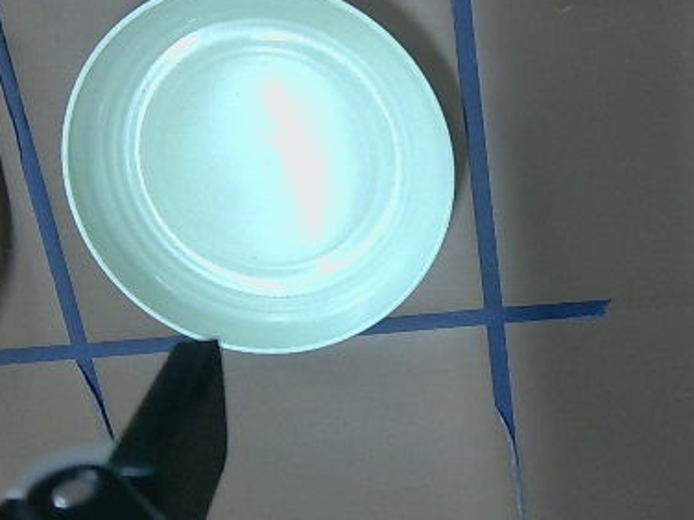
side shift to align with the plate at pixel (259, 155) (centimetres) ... 10.0 left
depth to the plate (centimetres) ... 44.5
